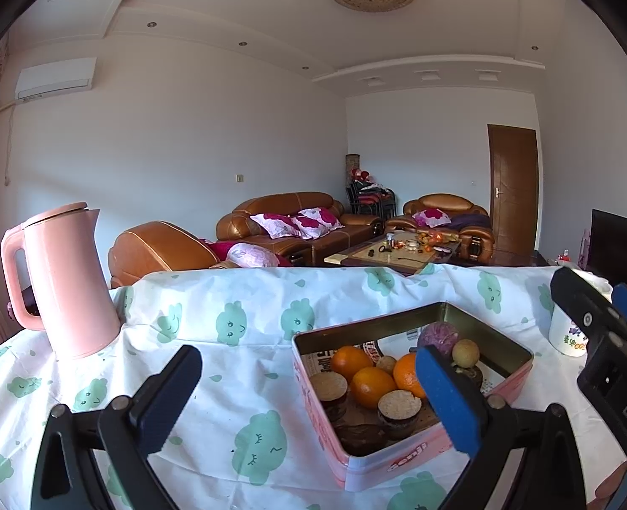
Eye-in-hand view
Prompt: Does the pink tin box near (399, 462) sit beyond the 20 cm mark from the camera?
Response: no

Prompt: Of the spot at (431, 365) and the spot at (412, 80), which one is farther from the camera?
Response: spot at (412, 80)

Prompt: What's the extra depth of the spot at (328, 247) beyond the spot at (152, 416), in centimetres? Just the number.
Response: 254.6

Prompt: Can you tell how far the spot at (287, 215) is from the camera, in centimetres? Just the number.
Response: 302.5

Prompt: Can you tell how far the counter near (248, 390) is from the camera, in centimetres? Just the number.
Response: 21.8

Prompt: Seen from the camera, which is farther off, the spot at (205, 299) or the spot at (235, 87)?
Response: spot at (235, 87)

Prompt: The pink tin box near (399, 462) is how far from the counter near (248, 390), in centimetres? Just the number.
Response: 15.6

